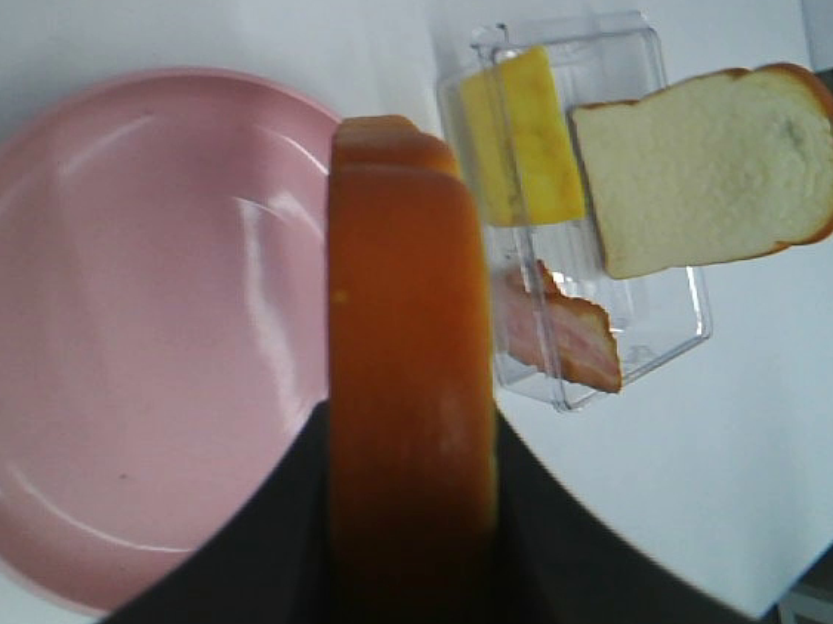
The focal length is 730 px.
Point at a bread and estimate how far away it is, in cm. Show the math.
Position in the image: (724, 166)
Opposite edges: (698, 77), (738, 258)
Span in pixels = √((738 - 698)² + (258 - 77)²) = 185 px
Physical span ≈ 9.8 cm
Distance = focal length × physical span / span in pixels = 730 × 9.8 / 185 = 38.7 cm
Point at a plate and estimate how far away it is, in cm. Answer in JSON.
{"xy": [126, 268], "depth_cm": 28.9}
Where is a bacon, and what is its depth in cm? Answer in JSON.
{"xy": [580, 324], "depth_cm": 33.6}
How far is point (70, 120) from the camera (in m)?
0.264
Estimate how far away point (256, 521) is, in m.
0.082
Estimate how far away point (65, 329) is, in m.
0.275
